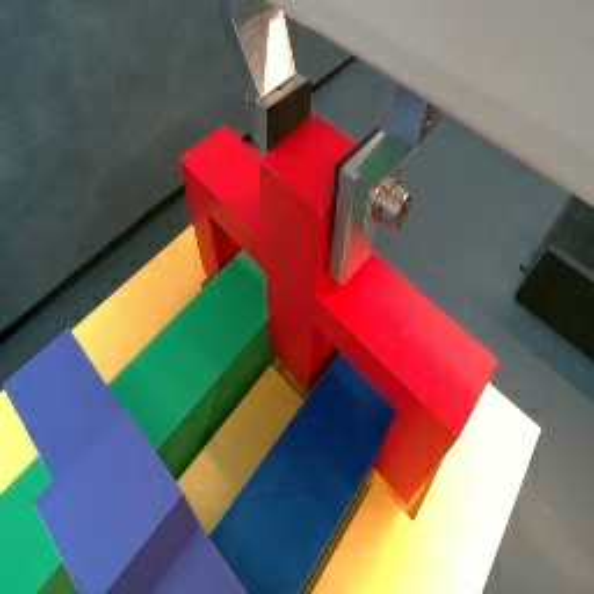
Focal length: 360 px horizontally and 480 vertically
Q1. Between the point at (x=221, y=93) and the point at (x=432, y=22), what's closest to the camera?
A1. The point at (x=432, y=22).

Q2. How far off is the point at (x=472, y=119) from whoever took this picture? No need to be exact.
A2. 7cm.

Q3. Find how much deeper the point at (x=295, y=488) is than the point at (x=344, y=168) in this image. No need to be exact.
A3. 5cm.

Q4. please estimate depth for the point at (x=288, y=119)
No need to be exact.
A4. 13cm.

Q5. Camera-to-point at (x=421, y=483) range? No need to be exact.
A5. 15cm.

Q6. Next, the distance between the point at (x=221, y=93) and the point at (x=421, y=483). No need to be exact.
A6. 32cm.

